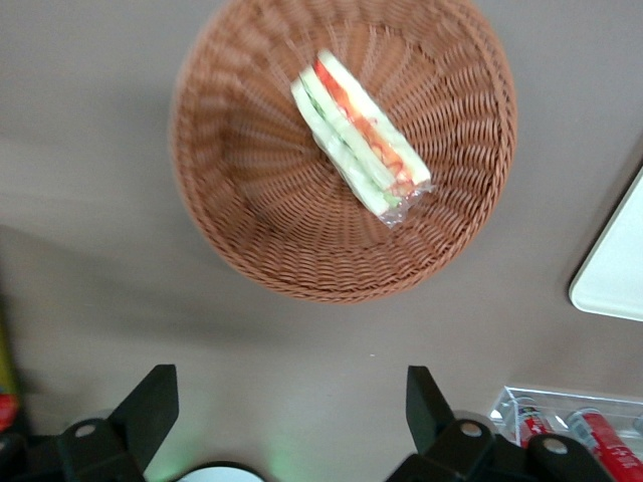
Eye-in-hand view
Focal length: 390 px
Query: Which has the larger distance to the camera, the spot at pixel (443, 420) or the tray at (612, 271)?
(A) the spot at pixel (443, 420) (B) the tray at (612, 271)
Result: B
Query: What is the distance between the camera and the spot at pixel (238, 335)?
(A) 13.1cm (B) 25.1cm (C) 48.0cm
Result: C
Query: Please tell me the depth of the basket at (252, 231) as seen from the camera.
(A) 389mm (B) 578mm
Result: A
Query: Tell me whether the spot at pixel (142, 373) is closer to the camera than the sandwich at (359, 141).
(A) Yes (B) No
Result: B
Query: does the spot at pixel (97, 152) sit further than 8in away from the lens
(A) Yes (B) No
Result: A
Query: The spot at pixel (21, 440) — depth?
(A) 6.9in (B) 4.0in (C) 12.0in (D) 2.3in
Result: B
